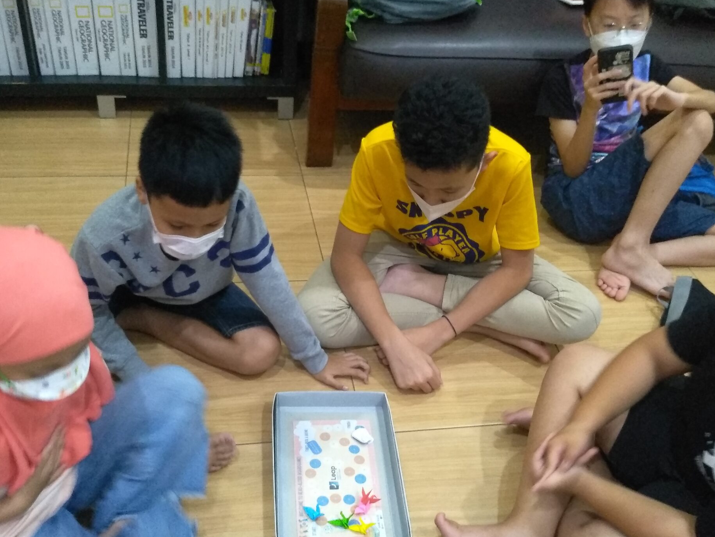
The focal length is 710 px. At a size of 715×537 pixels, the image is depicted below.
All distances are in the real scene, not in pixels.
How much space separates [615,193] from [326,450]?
1031mm

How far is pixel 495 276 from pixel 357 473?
495mm

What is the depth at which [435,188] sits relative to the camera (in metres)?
1.19

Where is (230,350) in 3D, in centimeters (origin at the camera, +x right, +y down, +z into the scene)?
(-24, 16, 136)

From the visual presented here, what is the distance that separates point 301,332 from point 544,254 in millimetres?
776

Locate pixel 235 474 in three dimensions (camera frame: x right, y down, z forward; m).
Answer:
(-0.21, 0.36, 1.22)

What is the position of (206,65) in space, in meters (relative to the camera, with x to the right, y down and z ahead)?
(-0.45, -0.61, 2.15)

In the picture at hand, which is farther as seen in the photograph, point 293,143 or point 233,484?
point 293,143

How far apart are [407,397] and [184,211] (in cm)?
61

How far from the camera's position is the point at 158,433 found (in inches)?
40.1

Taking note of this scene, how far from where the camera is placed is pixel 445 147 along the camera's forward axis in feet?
3.62

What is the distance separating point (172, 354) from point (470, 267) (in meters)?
0.66

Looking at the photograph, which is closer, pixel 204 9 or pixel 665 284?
pixel 665 284

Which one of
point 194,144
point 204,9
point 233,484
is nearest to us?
point 194,144

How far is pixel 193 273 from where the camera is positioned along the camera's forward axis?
1271 mm

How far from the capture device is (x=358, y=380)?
4.61 ft

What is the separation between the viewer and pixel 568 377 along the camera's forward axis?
4.03 feet

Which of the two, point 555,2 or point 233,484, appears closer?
point 233,484

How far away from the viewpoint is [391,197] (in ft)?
4.52

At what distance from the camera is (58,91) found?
6.90 ft

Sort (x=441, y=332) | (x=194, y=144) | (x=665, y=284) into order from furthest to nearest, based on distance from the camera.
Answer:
1. (x=665, y=284)
2. (x=441, y=332)
3. (x=194, y=144)

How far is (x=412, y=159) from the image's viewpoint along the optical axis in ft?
3.75

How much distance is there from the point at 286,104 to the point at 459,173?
1208 mm
